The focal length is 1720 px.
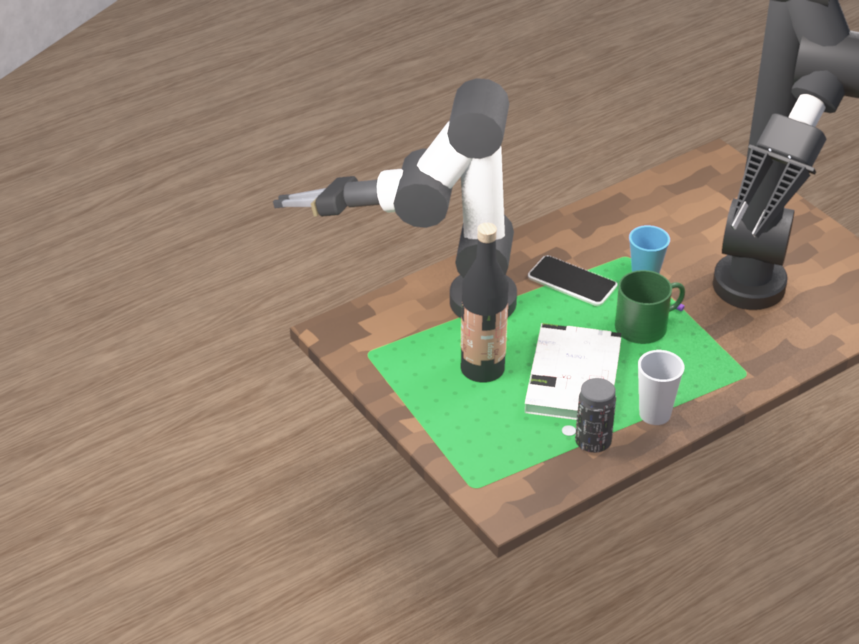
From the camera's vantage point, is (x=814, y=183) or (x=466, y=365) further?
(x=814, y=183)

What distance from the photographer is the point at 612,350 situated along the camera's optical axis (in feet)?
9.591

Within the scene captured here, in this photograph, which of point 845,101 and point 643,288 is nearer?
point 643,288

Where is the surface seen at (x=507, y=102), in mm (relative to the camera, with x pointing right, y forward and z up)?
(126, 2799, 357)

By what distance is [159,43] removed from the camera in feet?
16.248

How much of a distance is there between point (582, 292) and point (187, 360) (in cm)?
122.3

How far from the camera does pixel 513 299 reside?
300.6 centimetres

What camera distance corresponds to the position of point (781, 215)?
2940 millimetres

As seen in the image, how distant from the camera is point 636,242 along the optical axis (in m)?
3.100

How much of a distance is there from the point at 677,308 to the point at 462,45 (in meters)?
2.099

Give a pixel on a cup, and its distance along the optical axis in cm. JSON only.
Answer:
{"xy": [648, 248], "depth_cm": 311.4}

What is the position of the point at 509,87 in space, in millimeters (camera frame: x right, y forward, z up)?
(222, 4788, 652)

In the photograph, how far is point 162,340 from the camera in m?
3.999

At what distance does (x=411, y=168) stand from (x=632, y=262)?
0.497 meters

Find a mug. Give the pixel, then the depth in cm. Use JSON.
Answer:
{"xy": [645, 306], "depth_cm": 291.2}

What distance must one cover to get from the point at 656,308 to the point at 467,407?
368mm

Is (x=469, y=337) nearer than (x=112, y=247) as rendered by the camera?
Yes

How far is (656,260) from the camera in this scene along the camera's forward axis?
3059 mm

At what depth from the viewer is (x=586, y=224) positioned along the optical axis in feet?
10.561
